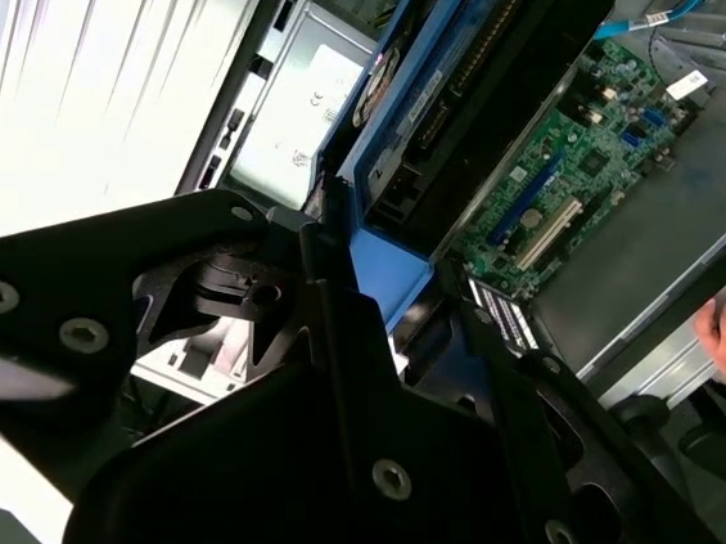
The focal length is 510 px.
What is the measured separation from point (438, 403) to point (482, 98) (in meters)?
0.076

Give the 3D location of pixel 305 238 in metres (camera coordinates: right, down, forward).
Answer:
(-0.013, -0.007, 0.111)

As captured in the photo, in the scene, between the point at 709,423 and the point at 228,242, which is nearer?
the point at 228,242

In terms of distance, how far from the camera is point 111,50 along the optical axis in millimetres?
439

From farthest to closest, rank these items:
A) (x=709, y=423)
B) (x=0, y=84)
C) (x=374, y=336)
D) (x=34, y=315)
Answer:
(x=709, y=423) → (x=0, y=84) → (x=374, y=336) → (x=34, y=315)

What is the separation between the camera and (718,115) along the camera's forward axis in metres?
0.435

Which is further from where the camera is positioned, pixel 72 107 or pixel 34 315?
pixel 72 107

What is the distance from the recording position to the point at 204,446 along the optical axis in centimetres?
6.4

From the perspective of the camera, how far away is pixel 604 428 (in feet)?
0.351

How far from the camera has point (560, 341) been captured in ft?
1.509

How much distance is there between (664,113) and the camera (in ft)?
1.489

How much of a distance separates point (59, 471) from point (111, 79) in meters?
0.481

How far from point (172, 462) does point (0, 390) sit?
0.076 feet

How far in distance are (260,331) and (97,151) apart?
1.519 ft

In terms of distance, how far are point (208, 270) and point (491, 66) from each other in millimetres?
81

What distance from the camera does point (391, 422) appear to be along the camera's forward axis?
2.92 inches

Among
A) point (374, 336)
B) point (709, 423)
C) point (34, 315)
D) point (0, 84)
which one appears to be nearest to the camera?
point (34, 315)

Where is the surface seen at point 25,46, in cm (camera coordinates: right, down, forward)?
(-30.1, -20.0, 43.6)

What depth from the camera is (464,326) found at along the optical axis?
11.8 cm

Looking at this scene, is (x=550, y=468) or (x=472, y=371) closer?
(x=550, y=468)

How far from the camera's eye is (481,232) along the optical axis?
0.511 m

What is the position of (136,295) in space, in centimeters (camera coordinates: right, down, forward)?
(-3.7, 0.4, 8.2)

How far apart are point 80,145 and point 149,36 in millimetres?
131
